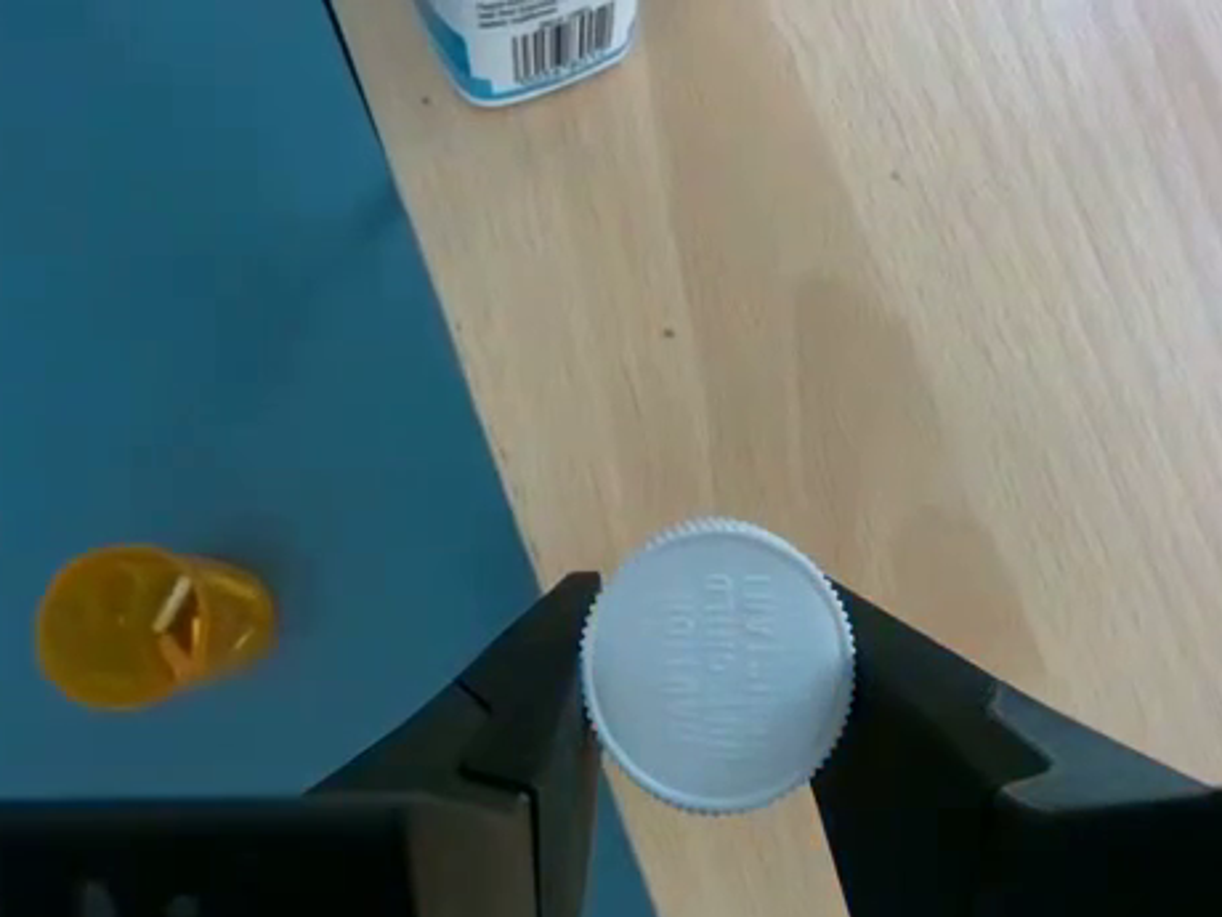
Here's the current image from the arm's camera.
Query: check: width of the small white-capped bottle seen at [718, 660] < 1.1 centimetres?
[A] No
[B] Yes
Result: A
